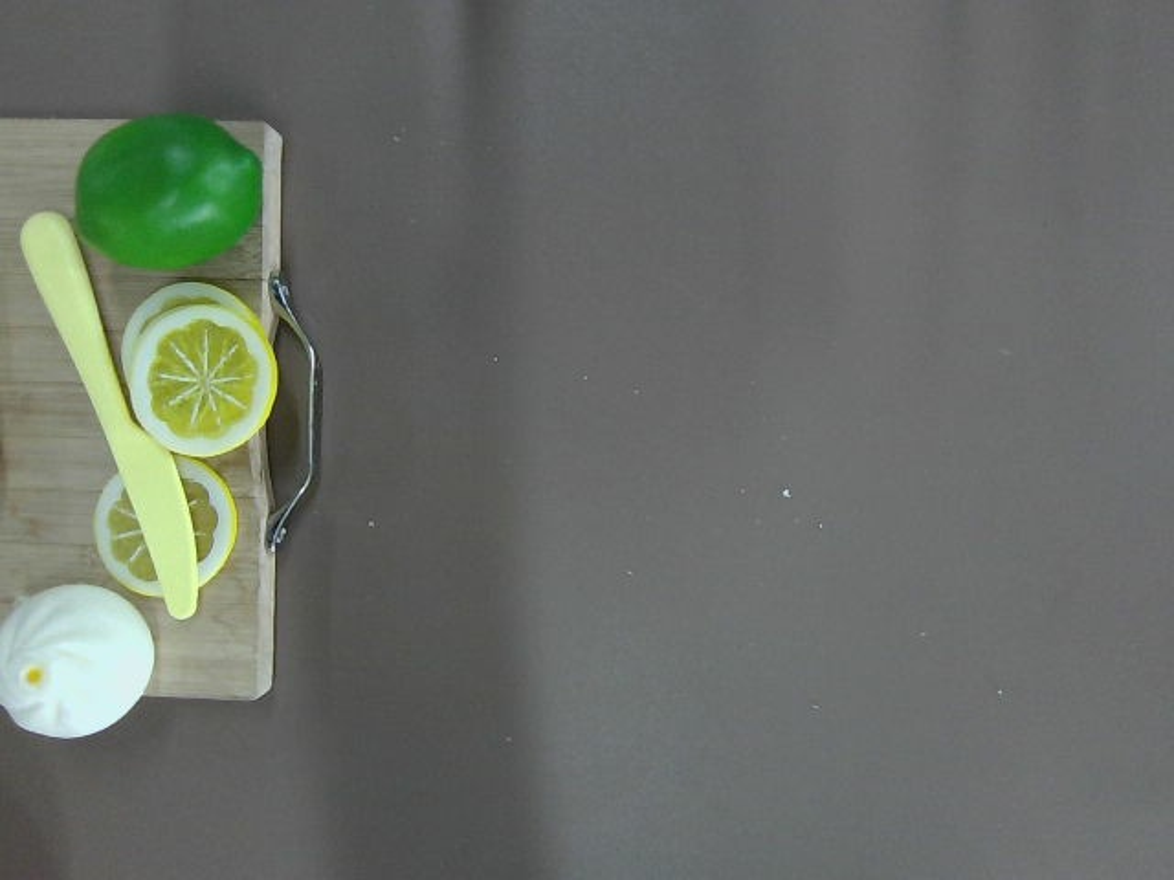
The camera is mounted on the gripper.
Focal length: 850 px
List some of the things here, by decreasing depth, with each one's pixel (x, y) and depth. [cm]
1. wooden cutting board: [55, 462], 35.1 cm
2. lemon slice: [118, 536], 34.6 cm
3. yellow knife: [48, 242], 34.1 cm
4. lemon slice: [189, 292], 33.9 cm
5. lemon slice: [202, 378], 33.2 cm
6. white bun: [76, 660], 31.8 cm

